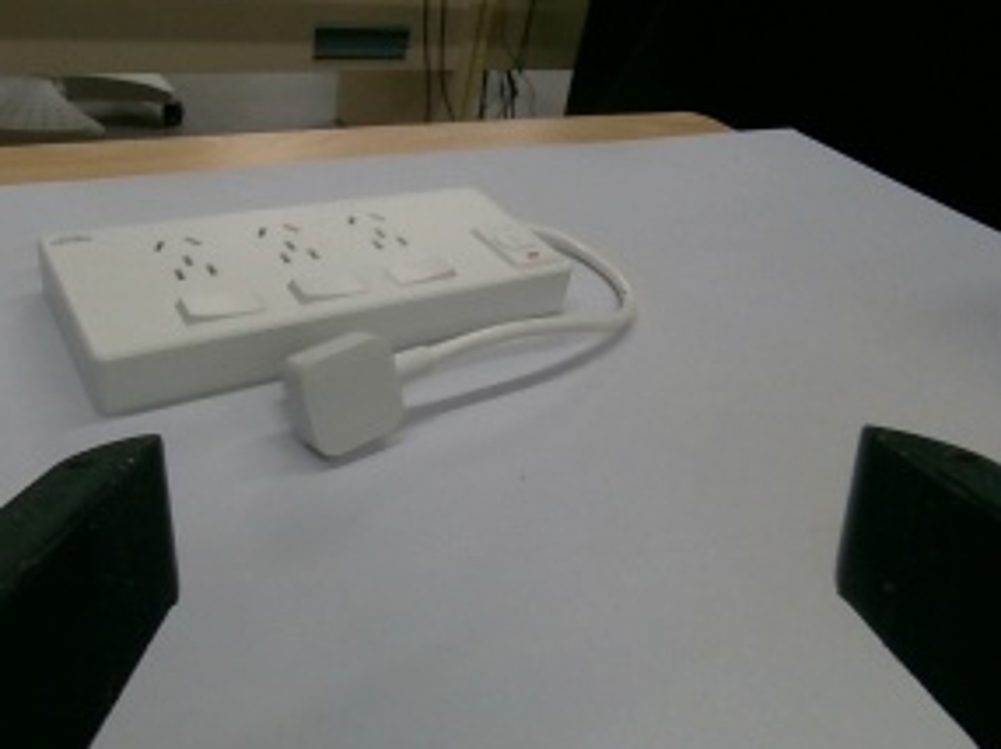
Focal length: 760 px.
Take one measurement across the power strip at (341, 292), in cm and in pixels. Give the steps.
Real size ≈ 21.3 cm
Edges: (63, 326), (567, 265)
Size in the image = sqrt((567 - 63)^2 + (326 - 265)^2) = 508 px
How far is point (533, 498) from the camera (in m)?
0.268
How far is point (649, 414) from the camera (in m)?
0.317
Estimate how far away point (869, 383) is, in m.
0.367
